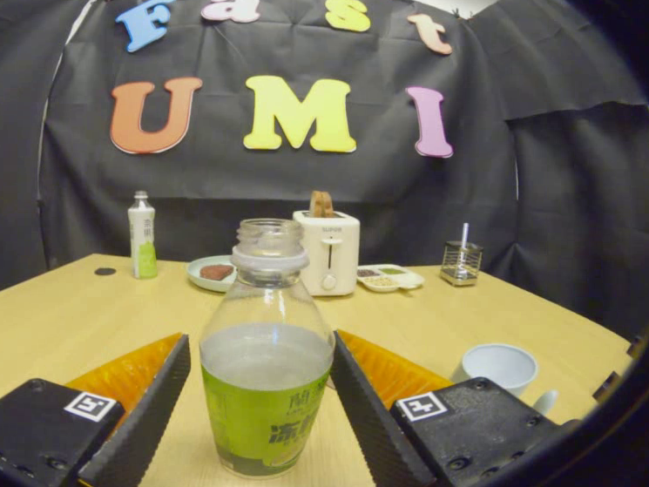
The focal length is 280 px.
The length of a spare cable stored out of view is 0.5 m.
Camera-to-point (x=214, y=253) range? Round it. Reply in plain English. Roughly 31 in.
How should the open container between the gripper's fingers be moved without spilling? Grip gently and keep it upright
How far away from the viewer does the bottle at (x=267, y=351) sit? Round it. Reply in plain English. I'd say 4 in.
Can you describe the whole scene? A gripper with two dark and orange fingers is positioned around an open, clear bottle with a green label on a light wooden table. Behind it are another bottle, a plate of food, a pale toaster with bread, a divided dish and a wire holder, with a pale cup off to the right. Colourful letters hang on a black cloth backdrop.
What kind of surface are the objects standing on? A light wooden table
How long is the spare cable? The spare cable is 0.5 m long.
